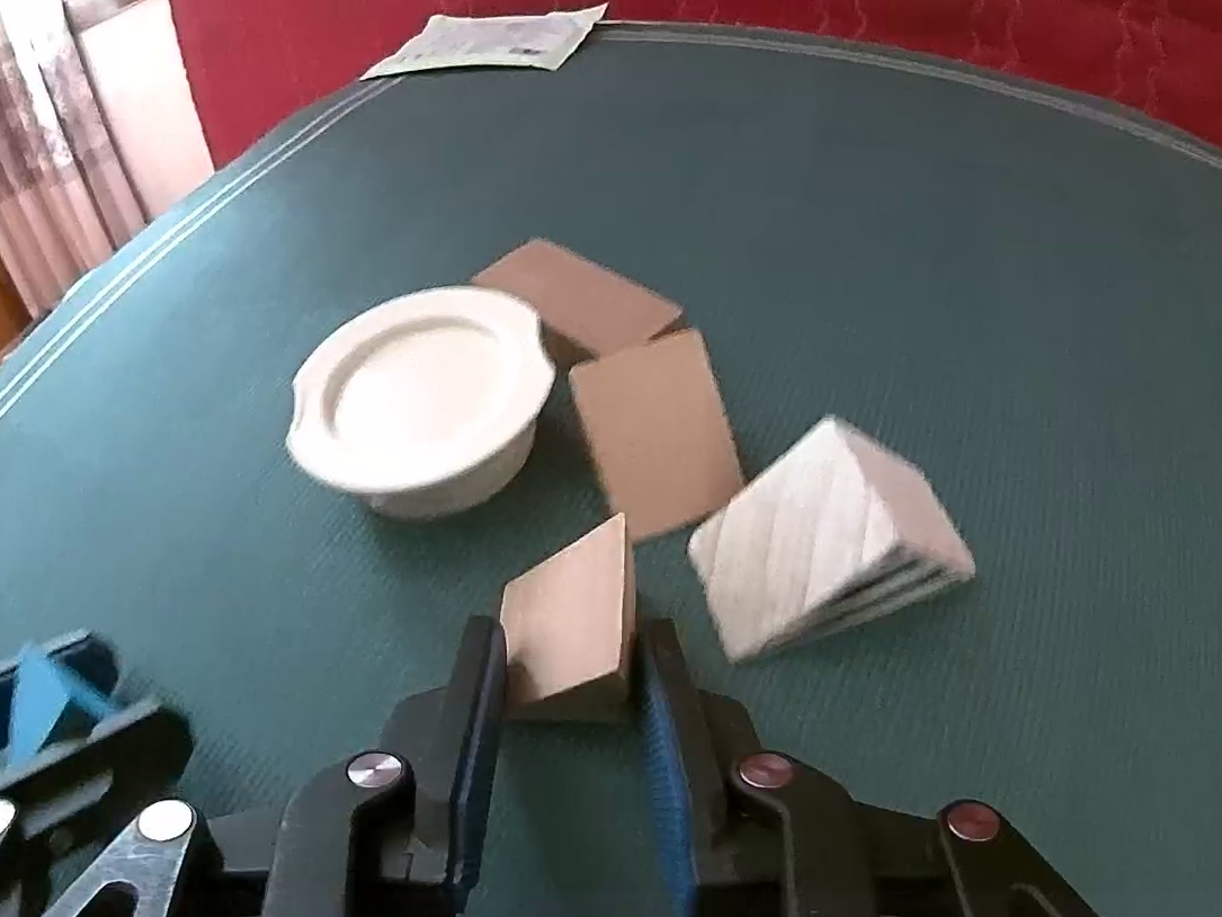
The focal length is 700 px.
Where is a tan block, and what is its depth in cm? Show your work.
Location: (571, 610)
Endpoints: (567, 548), (567, 719)
Size in pixels = 719 − 548 = 171 px
Real size ≈ 3.1 cm
Distance from the camera = focal length × real size ÷ size in pixels = 700 × 3.1 ÷ 171 = 12.7 cm
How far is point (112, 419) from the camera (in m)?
0.21
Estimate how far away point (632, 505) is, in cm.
14.8
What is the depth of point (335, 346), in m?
0.17
